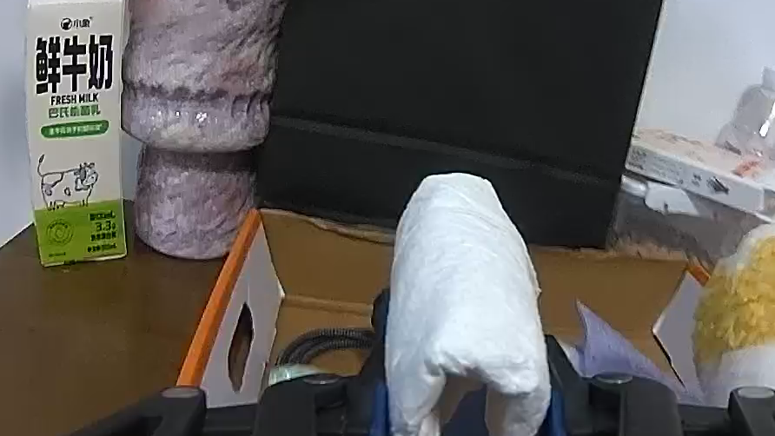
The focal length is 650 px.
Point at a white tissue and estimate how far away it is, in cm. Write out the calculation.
Position in the image: (465, 316)
Edges: (386, 340), (543, 336)
Size in the image = √((543 − 386)² + (340 − 336)²) = 157 px
True size ≈ 2.9 cm
Distance = focal length × true size ÷ size in the image = 650 × 2.9 ÷ 157 = 12.0 cm
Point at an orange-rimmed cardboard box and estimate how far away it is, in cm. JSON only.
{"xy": [296, 273], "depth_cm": 44.1}
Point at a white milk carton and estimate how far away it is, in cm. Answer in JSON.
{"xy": [74, 45], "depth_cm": 37.7}
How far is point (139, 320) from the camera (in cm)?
39.0
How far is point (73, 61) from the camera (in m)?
0.380
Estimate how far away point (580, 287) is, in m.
0.473
